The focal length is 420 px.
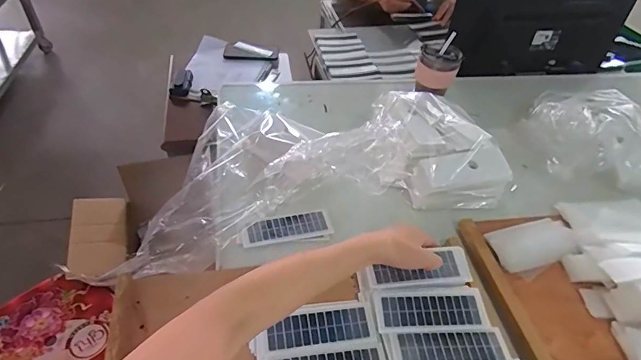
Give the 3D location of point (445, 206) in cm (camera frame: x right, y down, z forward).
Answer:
(21.2, 4.6, 71.5)

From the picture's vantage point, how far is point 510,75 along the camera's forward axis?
1106 mm

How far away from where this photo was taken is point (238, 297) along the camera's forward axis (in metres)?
0.386

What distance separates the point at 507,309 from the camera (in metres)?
0.574

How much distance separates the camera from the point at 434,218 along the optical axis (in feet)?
2.378

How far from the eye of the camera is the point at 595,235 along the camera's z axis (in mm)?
637

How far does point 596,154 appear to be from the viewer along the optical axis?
2.546 feet

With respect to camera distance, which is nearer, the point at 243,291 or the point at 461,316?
the point at 243,291

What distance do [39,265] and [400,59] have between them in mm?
1447

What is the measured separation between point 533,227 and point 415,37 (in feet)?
3.005

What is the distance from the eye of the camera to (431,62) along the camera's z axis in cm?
90.2

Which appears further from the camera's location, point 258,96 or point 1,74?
point 1,74

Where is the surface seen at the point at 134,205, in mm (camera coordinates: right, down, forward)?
(-474, 66, 1052)

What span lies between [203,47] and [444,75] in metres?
0.805

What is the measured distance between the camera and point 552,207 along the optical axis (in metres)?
0.741

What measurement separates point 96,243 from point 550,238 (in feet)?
3.076

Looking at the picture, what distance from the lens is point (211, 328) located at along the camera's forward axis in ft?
1.156

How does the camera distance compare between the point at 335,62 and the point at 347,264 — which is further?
the point at 335,62

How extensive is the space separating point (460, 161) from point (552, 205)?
205 mm

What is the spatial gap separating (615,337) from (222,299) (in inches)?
21.00

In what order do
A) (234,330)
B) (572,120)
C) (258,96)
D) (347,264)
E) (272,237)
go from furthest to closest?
(258,96) → (572,120) → (272,237) → (347,264) → (234,330)

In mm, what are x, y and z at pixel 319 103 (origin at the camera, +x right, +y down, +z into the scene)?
(-2, -171, 953)

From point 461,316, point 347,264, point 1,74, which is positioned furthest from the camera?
point 1,74
